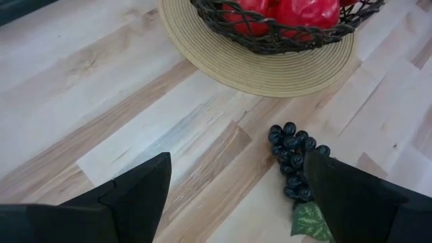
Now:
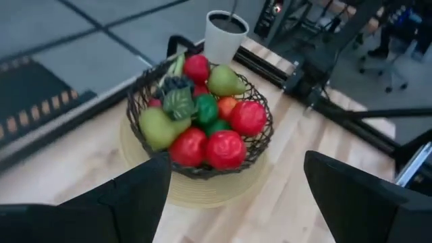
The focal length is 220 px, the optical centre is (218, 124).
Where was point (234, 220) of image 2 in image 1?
[300, 117]
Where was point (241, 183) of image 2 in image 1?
[316, 76]
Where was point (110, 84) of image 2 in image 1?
out of view
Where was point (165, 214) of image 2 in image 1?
[211, 94]
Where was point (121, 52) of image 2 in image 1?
out of view
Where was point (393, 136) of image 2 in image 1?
out of view
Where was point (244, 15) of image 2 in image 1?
out of view
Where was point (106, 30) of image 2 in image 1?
out of view
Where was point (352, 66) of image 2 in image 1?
out of view
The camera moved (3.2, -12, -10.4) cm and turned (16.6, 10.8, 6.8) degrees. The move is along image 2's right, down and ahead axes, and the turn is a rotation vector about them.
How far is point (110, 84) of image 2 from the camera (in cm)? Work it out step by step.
Same point in image 1: out of view, so can't triangulate
Depth ≈ 178.8 cm
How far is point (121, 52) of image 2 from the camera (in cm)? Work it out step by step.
Same point in image 1: out of view, so can't triangulate
Depth ≈ 204.7 cm
